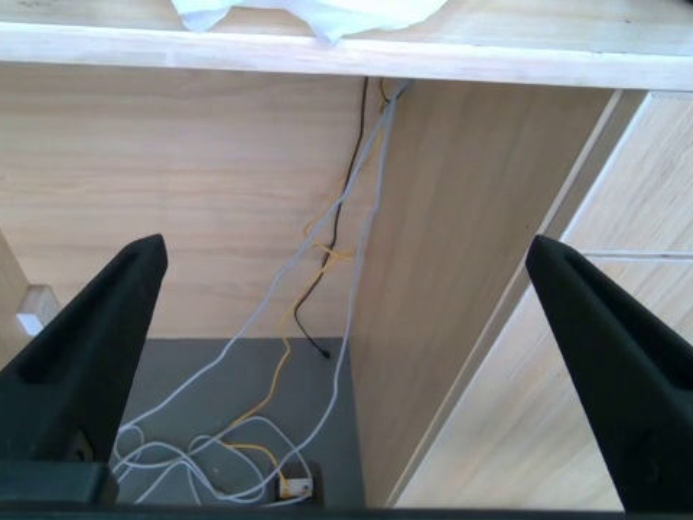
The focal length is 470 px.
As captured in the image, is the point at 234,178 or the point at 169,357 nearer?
the point at 234,178

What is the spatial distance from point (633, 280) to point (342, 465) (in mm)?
761

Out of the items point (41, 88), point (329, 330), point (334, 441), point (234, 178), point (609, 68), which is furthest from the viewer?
point (329, 330)

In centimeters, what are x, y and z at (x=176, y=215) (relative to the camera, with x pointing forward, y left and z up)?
(90.3, 33.3, 8.4)

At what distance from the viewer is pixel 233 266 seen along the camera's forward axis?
1.011 metres

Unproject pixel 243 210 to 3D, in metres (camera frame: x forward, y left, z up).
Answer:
(0.908, 0.203, 0.094)

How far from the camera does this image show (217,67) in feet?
0.819

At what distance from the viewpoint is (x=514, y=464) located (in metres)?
0.652

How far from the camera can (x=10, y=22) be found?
0.755ft

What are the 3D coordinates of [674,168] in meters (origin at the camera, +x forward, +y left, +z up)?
(0.353, -0.231, 0.065)

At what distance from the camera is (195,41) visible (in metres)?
0.239

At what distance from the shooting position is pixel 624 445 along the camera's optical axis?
0.311ft

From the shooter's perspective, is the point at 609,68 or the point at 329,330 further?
the point at 329,330

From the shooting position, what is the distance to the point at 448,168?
55.5cm

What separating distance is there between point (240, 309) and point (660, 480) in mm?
1079

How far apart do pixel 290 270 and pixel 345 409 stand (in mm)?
352

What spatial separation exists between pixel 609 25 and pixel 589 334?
0.223m

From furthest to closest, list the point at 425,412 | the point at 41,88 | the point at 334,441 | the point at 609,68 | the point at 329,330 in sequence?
the point at 329,330
the point at 334,441
the point at 41,88
the point at 425,412
the point at 609,68

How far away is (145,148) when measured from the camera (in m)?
0.794

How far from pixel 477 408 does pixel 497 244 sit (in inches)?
7.81

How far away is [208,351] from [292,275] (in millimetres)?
312

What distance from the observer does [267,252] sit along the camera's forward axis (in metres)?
0.987

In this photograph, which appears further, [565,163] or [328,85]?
[328,85]
